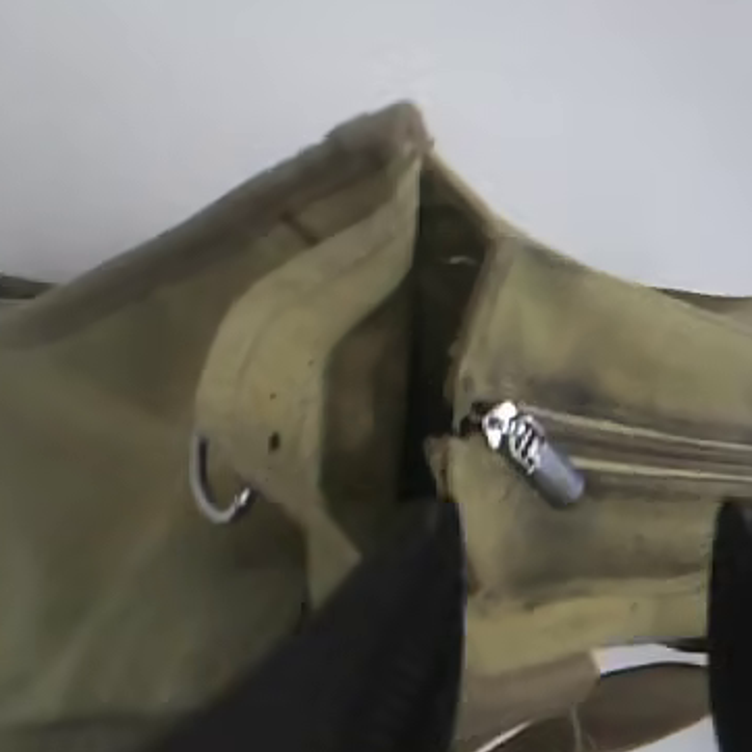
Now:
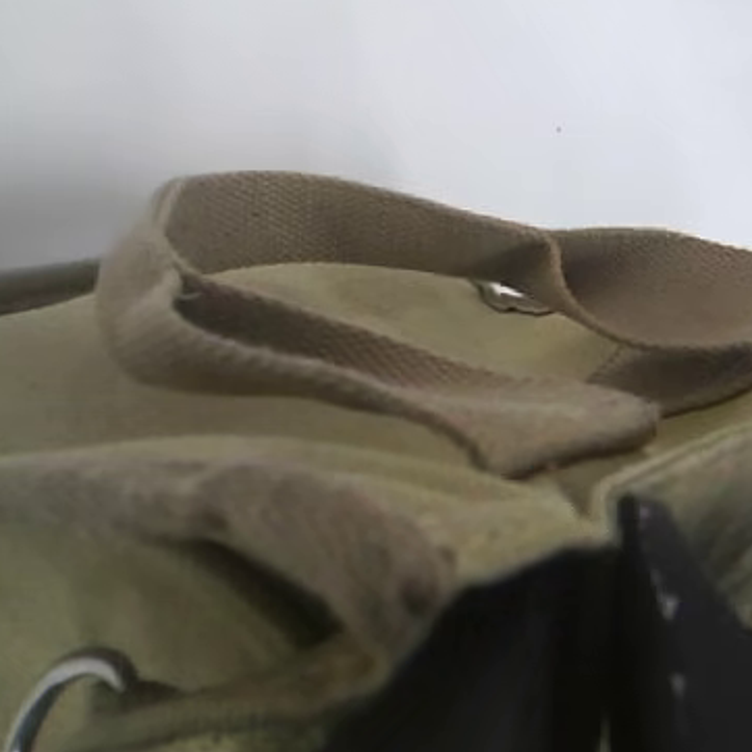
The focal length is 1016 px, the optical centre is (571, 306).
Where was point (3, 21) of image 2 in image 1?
[280, 101]
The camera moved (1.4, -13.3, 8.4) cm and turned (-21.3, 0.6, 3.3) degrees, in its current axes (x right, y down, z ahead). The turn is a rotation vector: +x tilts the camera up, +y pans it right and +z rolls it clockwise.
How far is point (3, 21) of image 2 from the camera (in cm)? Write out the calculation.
In image 1: (280, 101)
Lens distortion: small
Without the rotation = (280, 101) rotated by (21.3, -0.6, -3.3) degrees = (195, -326)
Disparity in y = -326 - 21 = -347 px
Pixels from centre = -326 - 306 = -632 px
Depth = (focal length * move down - pixels from centre * move ahead) / disparity = (1016 * (-13.3) - (-632) * 8.4) / (-347) = (-13512.8 - (-5308.8)) / (-347) = -8204 / (-347) = 23.6 cm
